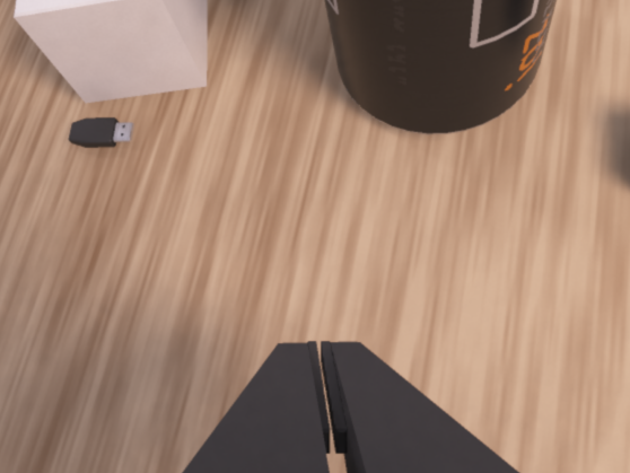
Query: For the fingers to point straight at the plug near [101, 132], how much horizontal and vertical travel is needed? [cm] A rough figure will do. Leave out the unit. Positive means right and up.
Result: [-8, +3]
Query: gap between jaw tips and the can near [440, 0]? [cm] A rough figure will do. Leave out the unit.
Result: 10
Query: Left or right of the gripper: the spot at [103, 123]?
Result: left
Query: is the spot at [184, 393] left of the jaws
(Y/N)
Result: Y.
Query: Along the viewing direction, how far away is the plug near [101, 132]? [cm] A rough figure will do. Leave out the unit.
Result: 28
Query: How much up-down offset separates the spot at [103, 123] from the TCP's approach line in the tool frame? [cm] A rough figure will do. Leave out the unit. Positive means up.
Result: +3
